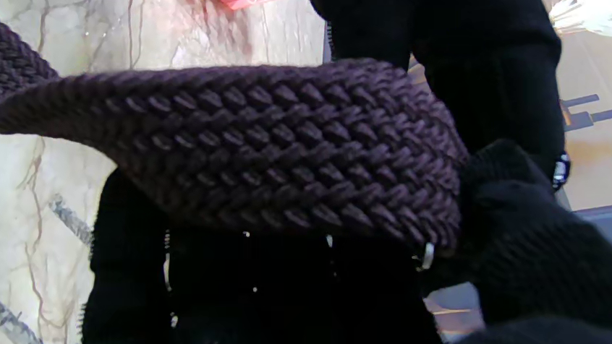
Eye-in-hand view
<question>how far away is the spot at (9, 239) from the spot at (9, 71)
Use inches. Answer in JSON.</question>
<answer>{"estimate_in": 3.5}</answer>
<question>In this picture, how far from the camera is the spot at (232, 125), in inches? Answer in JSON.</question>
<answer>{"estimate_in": 2.6}</answer>
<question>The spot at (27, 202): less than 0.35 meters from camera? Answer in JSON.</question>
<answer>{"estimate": true}</answer>
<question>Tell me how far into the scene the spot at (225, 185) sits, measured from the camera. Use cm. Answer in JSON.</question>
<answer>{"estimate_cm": 6.7}</answer>
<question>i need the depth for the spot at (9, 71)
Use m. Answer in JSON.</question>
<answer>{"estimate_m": 0.124}</answer>
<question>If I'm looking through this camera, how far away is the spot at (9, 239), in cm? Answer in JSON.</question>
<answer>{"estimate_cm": 17.5}</answer>
